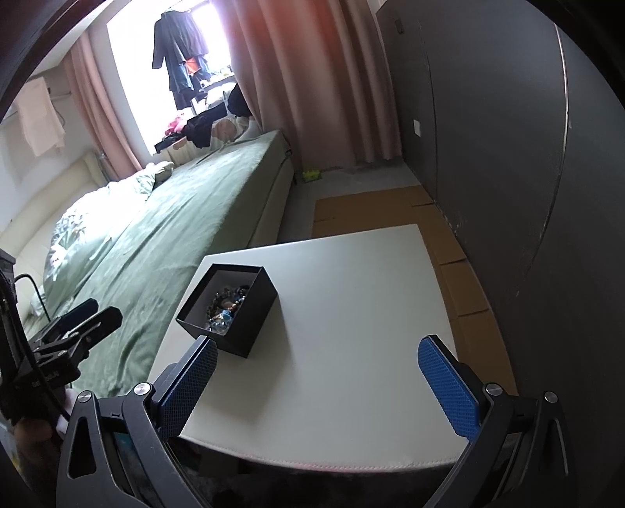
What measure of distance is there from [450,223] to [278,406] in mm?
1068

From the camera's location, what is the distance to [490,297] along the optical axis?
674 millimetres

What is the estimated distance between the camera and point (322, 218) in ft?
4.304

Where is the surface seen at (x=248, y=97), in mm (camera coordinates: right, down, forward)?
(-452, -1142, 1273)

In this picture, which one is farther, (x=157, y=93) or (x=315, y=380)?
(x=157, y=93)

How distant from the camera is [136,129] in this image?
1424 millimetres

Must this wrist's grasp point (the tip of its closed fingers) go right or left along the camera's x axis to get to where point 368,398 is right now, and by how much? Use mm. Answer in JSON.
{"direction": "right", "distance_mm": 54}

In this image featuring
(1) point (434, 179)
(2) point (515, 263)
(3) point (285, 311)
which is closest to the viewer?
(3) point (285, 311)

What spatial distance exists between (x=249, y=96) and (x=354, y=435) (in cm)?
176.4

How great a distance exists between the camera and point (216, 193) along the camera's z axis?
0.807 m

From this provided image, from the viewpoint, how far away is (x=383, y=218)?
117.9 centimetres

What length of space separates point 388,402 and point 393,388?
17mm

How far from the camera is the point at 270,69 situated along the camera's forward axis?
1161 mm

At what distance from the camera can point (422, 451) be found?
0.536ft

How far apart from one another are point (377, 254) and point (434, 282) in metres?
0.102

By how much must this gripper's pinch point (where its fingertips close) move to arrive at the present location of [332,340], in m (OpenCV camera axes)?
(0.020, 0.052, 0.160)

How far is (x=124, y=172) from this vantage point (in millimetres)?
1583

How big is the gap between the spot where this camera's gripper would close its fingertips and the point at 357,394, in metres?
0.147

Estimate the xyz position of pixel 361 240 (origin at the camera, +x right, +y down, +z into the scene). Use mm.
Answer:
(77, -48, 404)

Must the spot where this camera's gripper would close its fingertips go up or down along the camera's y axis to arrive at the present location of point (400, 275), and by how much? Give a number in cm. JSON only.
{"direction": "up", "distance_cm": 2.7}

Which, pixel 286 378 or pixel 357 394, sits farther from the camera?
pixel 286 378

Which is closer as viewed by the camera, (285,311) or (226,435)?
(226,435)

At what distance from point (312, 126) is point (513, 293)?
1508 mm

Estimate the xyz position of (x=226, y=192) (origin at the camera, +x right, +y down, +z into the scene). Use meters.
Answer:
(-0.315, -0.267, 0.781)

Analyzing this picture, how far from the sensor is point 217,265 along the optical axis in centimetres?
36.6

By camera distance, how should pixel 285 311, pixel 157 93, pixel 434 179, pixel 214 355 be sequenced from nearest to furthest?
pixel 214 355 → pixel 285 311 → pixel 434 179 → pixel 157 93

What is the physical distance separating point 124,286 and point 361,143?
1.605 metres
